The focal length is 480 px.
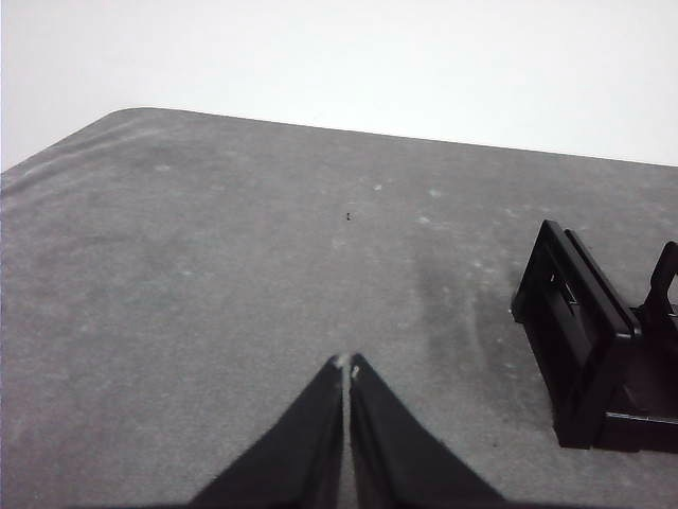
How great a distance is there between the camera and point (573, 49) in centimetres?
62.8

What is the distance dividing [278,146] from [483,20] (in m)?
0.31

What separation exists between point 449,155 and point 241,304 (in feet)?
1.38

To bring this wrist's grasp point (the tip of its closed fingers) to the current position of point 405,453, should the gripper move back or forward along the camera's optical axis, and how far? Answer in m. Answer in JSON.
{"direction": "back", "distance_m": 0.046}

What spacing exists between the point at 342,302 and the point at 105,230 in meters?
0.21

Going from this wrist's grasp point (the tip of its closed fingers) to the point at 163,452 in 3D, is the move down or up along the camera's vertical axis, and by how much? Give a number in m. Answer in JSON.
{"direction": "down", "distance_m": 0.066}

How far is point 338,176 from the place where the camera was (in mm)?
556

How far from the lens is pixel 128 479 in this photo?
0.22 m

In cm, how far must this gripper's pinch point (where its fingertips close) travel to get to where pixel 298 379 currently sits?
16.9

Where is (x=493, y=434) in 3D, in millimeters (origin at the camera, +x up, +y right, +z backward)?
(-97, 79, -263)

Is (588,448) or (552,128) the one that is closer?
(588,448)

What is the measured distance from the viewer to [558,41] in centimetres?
62.4

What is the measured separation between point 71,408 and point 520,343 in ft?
0.90

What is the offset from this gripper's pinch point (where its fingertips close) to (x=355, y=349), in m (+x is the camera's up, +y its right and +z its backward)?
(-0.031, 0.004, -0.187)

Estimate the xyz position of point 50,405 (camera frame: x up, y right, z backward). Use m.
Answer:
(-0.079, -0.155, -0.253)

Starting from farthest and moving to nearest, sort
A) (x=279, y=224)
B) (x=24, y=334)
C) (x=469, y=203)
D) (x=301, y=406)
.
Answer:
(x=469, y=203), (x=279, y=224), (x=24, y=334), (x=301, y=406)

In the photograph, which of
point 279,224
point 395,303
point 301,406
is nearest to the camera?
point 301,406

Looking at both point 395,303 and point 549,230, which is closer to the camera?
point 549,230

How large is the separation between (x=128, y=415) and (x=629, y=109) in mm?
707

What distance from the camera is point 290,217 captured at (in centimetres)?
45.8

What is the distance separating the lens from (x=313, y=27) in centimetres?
63.0

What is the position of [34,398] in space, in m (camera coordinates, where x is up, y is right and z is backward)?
(-0.076, -0.166, -0.256)

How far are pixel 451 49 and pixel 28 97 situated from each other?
604mm

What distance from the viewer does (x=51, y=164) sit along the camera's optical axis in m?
0.51

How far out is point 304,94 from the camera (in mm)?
677

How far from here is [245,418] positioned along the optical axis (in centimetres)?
25.6

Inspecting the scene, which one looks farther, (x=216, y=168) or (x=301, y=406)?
(x=216, y=168)
